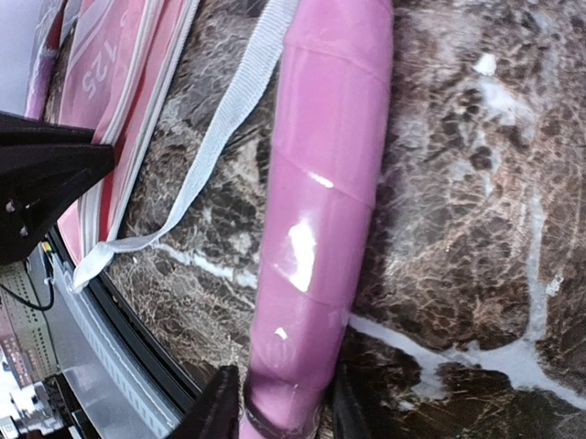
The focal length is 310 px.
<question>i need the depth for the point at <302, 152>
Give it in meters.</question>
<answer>0.068</answer>
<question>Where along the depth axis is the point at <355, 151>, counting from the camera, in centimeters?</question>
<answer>6.5</answer>
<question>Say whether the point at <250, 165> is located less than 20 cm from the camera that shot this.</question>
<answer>yes</answer>
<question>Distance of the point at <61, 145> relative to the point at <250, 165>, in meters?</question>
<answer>0.104</answer>
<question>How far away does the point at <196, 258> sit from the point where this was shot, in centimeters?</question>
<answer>13.0</answer>
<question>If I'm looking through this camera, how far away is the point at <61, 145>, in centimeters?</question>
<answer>12.6</answer>
